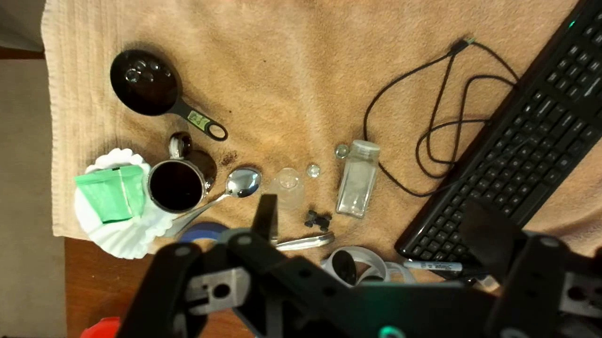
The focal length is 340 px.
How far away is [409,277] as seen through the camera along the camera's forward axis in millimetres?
531

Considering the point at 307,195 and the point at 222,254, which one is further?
the point at 307,195

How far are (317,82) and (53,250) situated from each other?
167.4cm

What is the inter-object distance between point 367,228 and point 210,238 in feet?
0.79

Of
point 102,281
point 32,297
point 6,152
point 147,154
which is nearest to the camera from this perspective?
point 147,154

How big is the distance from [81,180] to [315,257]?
1.186 ft

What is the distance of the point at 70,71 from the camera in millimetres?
494

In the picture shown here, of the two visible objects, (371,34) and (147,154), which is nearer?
(371,34)

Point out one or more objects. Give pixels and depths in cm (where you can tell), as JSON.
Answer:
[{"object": "clear cup", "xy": [288, 190]}, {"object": "clear marble", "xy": [342, 151]}, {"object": "tan towel", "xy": [292, 103], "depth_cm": 48.8}, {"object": "dark mug", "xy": [176, 185], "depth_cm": 46.1}, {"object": "keyboard", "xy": [507, 155], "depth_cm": 47.6}, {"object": "black cord", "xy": [431, 130]}]

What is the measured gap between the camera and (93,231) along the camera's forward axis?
1.722 feet

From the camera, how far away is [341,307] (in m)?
0.08

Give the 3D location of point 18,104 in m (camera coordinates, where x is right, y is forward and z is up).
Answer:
(-1.142, 1.384, 0.263)

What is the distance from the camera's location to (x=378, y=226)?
1.736 feet

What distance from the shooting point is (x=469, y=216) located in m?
0.15

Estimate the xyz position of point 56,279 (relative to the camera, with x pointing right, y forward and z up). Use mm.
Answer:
(-1159, 1622, -513)

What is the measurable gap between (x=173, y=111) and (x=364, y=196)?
28.5cm

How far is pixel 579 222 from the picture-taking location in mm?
507

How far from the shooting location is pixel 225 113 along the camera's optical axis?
497 millimetres
